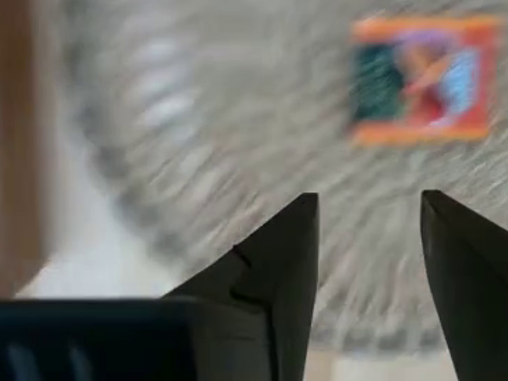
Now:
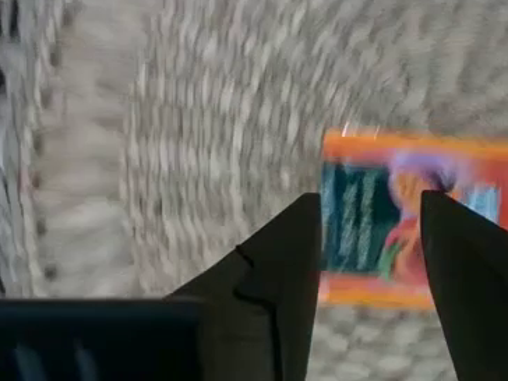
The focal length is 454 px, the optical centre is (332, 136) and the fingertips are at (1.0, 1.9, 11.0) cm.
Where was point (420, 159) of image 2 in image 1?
[419, 36]
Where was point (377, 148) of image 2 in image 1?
[388, 30]
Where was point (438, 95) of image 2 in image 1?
out of view
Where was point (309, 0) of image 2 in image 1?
out of view
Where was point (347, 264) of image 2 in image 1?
[372, 116]
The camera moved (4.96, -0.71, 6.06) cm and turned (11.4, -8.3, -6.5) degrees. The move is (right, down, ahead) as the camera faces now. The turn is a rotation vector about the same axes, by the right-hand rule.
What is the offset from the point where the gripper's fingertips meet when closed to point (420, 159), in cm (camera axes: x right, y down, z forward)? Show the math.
Same point in image 1: (419, 36)
Lens distortion: small
Corrected for the turn = (419, 36) rotated by (-11.4, 8.3, 6.5) degrees = (493, 140)
Shift in x = 493 - 420 = 73 px
Pixels from centre = 493 - 332 = 161 px
Depth = (focal length · move right - pixels from centre · move ahead) / shift = (454 · 4.96 - 161 · 6.06) / 73 = (2251.84 - 975.66) / 73 = 1276.18 / 73 = 17.5 cm
Right of the camera = (x - centre x) · depth / focal length = (420 - 332) · 17.5 / 454 = 3.4 cm
Down from the camera = (y - centre y) · depth / focal length = (159 - 136) · 17.5 / 454 = 0.9 cm
From the fingertips = (right, down, depth) - fingertips = (3.4, 0.9, 17.5) - (1.0, 1.9, 11.0) = (2.4, -1.0, 6.5) cm
Between the fingers? no
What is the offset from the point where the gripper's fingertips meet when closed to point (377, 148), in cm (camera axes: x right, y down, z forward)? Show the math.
Same point in image 1: (388, 30)
Lens distortion: small
Corrected for the turn = (388, 30) rotated by (-11.4, 8.3, 6.5) degrees = (461, 131)
Shift in x = 461 - 377 = 84 px
Pixels from centre = 461 - 332 = 129 px
Depth = (focal length · move right - pixels from centre · move ahead) / shift = (454 · 4.96 - 129 · 6.06) / 84 = (2251.84 - 781.74) / 84 = 1470.1 / 84 = 17.5 cm
Right of the camera = (x - centre x) · depth / focal length = (377 - 332) · 17.5 / 454 = 1.7 cm
Down from the camera = (y - centre y) · depth / focal length = (148 - 136) · 17.5 / 454 = 0.5 cm
From the fingertips = (right, down, depth) - fingertips = (1.7, 0.5, 17.5) - (1.0, 1.9, 11.0) = (0.7, -1.4, 6.5) cm
Between the fingers? no
